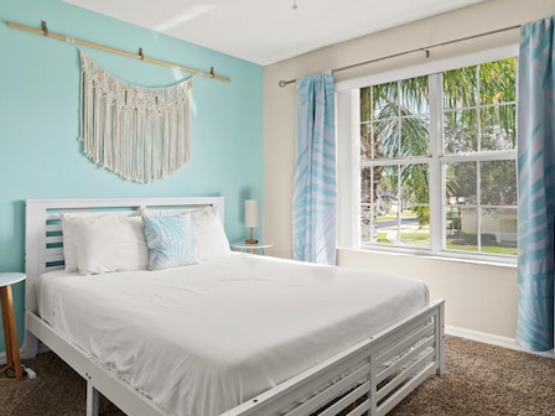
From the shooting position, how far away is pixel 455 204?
3.39 metres

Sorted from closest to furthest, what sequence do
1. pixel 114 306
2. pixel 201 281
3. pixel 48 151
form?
pixel 114 306, pixel 201 281, pixel 48 151

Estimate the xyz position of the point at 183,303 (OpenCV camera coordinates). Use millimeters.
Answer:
(-476, 490, 2127)

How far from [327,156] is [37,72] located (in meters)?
2.46

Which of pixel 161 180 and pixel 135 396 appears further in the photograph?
pixel 161 180

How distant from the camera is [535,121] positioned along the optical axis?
8.79 ft

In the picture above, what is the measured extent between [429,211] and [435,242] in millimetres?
276

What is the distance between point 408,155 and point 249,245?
177 cm

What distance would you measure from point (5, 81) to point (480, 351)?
12.5 ft

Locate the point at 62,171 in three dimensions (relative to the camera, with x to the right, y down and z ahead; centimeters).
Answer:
(-162, -28, 316)

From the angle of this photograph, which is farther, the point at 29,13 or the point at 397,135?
the point at 397,135

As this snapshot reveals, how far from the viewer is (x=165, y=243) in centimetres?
303

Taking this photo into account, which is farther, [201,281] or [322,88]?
[322,88]

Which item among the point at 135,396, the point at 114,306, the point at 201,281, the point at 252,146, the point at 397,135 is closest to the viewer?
the point at 135,396

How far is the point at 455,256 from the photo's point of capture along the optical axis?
11.1 ft

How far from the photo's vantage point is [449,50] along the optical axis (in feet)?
10.5

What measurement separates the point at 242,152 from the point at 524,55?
8.88 ft

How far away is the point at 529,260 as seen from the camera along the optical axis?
2.74 meters

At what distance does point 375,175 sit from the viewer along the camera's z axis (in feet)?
12.9

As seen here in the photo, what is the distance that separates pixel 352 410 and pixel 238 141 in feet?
9.93

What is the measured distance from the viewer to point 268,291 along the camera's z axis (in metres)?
2.34

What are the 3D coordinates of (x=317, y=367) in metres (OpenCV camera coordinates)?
(0.16, 0.64, 1.65)

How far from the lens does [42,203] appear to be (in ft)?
9.86
